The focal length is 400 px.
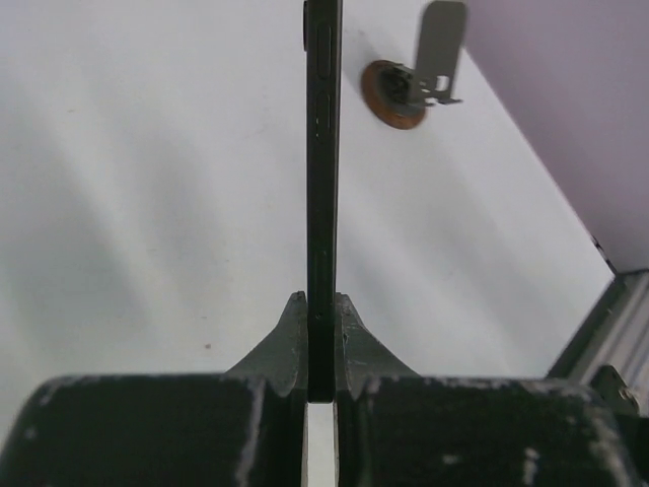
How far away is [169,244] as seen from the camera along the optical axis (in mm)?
317

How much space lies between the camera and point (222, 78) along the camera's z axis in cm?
38.4

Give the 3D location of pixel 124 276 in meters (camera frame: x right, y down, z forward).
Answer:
(-0.153, 0.022, 0.296)

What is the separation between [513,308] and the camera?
46.4cm

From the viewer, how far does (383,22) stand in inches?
20.26

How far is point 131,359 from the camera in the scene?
28.2cm

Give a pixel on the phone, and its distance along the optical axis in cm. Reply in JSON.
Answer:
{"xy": [323, 151], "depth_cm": 9.6}

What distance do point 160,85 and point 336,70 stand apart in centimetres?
32.2

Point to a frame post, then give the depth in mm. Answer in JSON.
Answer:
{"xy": [609, 314], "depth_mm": 555}

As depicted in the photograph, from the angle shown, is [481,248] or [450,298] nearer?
[450,298]

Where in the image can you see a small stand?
(409, 83)

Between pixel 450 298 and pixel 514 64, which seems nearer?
pixel 450 298

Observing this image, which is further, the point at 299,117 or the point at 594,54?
the point at 594,54

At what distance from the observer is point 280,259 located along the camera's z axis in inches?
13.97

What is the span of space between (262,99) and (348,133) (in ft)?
0.322

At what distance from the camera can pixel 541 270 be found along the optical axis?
505 millimetres

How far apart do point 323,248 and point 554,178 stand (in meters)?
0.665

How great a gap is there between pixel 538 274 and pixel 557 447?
53.3 cm

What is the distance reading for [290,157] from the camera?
0.391 metres

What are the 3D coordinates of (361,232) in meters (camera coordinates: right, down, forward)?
(0.034, -0.014, 0.401)
